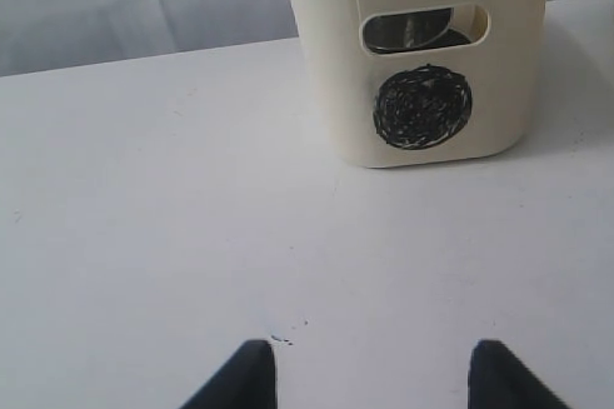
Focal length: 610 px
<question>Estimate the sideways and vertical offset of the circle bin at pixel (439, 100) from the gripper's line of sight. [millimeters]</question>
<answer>right: 46mm; up: 7mm</answer>
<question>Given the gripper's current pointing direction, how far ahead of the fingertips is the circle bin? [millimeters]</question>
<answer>287mm</answer>
